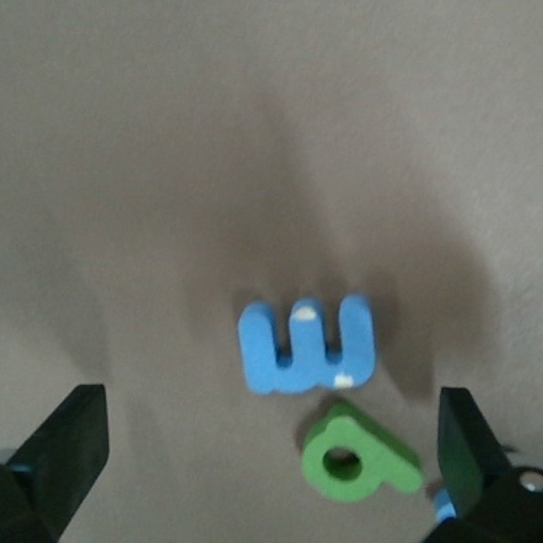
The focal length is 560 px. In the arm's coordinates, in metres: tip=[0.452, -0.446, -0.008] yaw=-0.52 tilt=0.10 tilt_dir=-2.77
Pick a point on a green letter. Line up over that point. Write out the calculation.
Green letter: at (359, 452)
Going straight down, the gripper lands at: (273, 418)
Gap right in the picture ≈ 0.025 m
Gap up in the picture ≈ -0.005 m
Picture right, in the arm's axes = (cos(yaw), sin(yaw)) = (cos(-0.52), sin(-0.52)) = (0.868, -0.497)
Picture up, in the arm's axes = (-sin(yaw), cos(yaw)) = (0.497, 0.868)
Move = gap right * picture right + gap up * picture up = 0.025 * (0.868, -0.497) + (-0.005) * (0.497, 0.868) = (0.019, -0.017) m
Target = tip + move = (0.452, -0.446) + (0.019, -0.017) = (0.471, -0.463) m
Distance to move = sqrt(0.019^2 + (-0.017)^2) = 0.025 m
Lined up before the move (within 0.02 m)? 0.025 >= 0.02, so no
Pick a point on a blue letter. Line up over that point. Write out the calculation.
Blue letter: at (305, 346)
Going straight down, the gripper lands at: (273, 418)
Gap right in the picture ≈ 0.012 m
Gap up in the picture ≈ 0.026 m
Picture right, in the arm's axes = (cos(yaw), sin(yaw)) = (cos(-0.52), sin(-0.52)) = (0.868, -0.497)
Picture up, in the arm's axes = (-sin(yaw), cos(yaw)) = (0.497, 0.868)
Move = gap right * picture right + gap up * picture up = 0.012 * (0.868, -0.497) + 0.026 * (0.497, 0.868) = (0.023, 0.017) m
Target = tip + move = (0.452, -0.446) + (0.023, 0.017) = (0.475, -0.429) m
Distance to move = sqrt(0.023^2 + 0.017^2) = 0.029 m
Lined up before the move (within 0.02 m)? 0.029 >= 0.02, so no
